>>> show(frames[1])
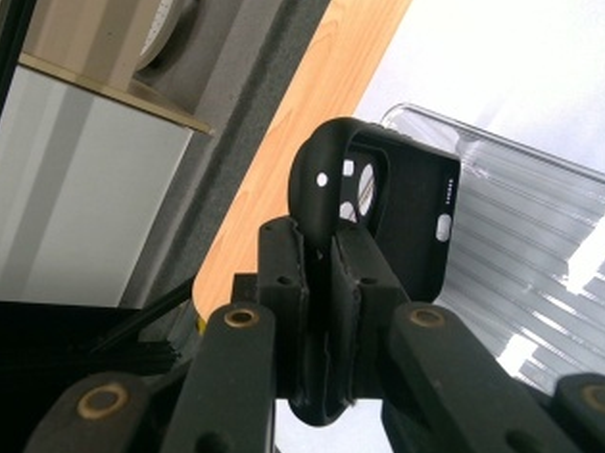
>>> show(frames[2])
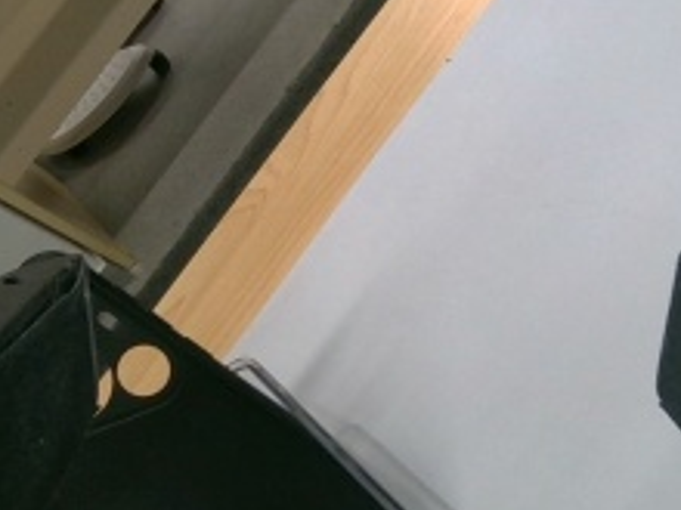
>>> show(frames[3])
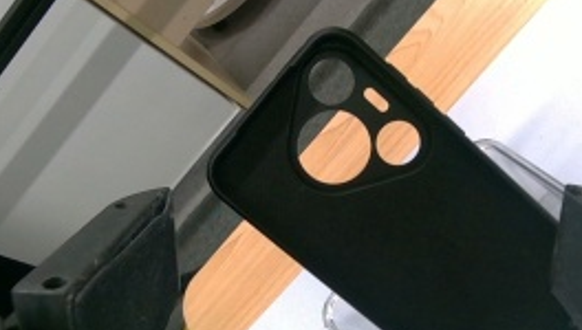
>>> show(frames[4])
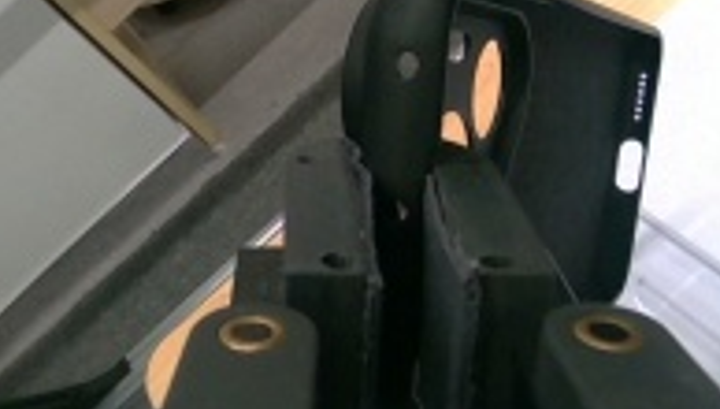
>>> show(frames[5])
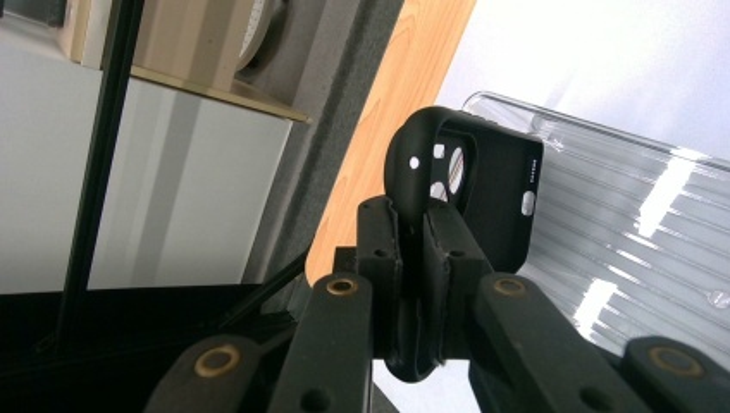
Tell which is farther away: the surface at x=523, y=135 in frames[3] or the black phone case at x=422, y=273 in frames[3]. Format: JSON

{"value": "surface at x=523, y=135 in frames[3]"}

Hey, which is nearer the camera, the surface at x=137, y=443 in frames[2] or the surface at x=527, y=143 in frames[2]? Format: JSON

{"value": "surface at x=137, y=443 in frames[2]"}

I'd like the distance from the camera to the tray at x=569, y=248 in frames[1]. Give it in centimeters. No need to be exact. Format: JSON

{"value_cm": 22}

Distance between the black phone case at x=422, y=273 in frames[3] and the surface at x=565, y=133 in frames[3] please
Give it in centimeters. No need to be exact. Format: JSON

{"value_cm": 12}

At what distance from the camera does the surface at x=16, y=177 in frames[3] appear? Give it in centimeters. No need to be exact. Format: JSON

{"value_cm": 123}

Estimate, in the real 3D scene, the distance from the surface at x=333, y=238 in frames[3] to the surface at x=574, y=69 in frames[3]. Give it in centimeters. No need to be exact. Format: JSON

{"value_cm": 17}

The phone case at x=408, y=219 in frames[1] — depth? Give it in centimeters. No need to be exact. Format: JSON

{"value_cm": 18}

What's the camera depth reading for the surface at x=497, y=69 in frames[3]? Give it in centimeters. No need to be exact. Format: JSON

{"value_cm": 28}

